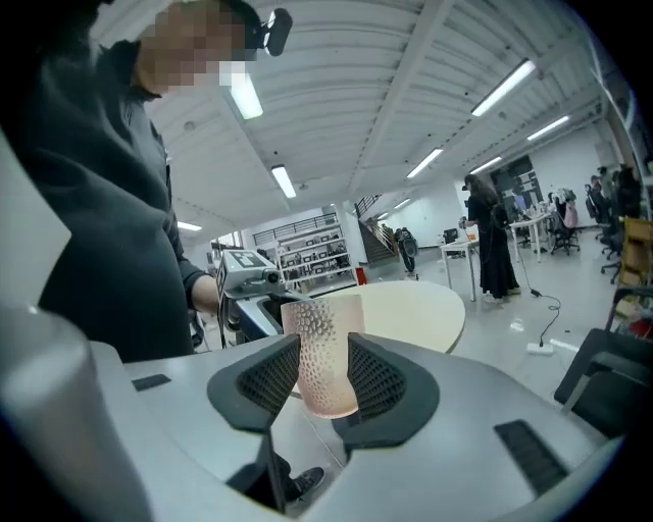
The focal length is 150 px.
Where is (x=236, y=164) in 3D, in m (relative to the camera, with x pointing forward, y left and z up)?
(2.189, 1.491, 1.570)

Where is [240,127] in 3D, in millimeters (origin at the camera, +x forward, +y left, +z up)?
(1344, 969, 1499)

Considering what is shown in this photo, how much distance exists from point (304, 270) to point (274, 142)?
3.316 meters

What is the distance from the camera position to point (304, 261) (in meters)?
4.430

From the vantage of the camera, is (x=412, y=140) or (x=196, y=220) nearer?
(x=412, y=140)

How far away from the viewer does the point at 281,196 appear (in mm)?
3663

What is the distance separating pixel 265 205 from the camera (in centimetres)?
414.9

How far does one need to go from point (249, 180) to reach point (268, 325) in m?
3.427

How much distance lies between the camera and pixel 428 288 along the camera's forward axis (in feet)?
2.463

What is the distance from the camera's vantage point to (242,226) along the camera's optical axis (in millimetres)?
4679

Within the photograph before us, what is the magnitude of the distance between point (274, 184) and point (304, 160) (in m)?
0.787

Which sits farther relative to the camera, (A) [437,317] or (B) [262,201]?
(B) [262,201]

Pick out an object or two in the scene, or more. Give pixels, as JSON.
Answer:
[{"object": "cup", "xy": [324, 352]}]

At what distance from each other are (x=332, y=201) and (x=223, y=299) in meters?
4.913

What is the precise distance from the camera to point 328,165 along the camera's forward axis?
3.095 metres

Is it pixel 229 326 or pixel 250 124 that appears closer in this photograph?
pixel 229 326

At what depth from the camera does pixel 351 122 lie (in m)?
1.963

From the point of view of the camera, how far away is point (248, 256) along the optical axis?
263 mm
